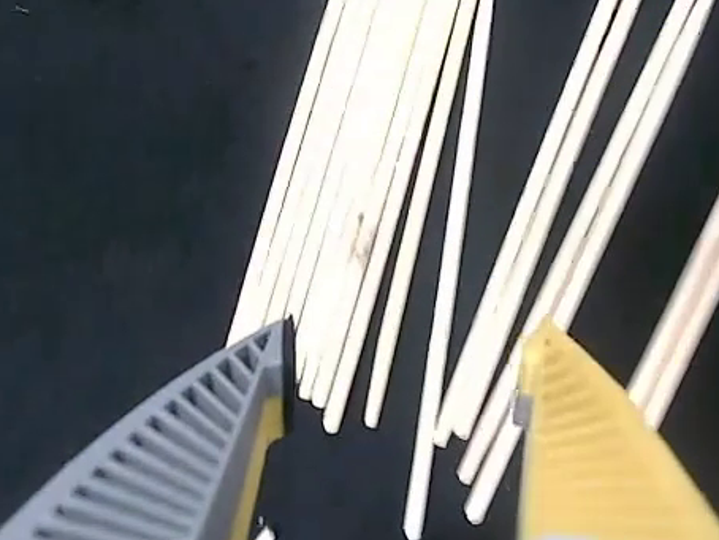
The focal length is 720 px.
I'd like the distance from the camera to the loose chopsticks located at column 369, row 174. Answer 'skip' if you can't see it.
24.7 centimeters
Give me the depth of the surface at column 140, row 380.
25.5 centimeters
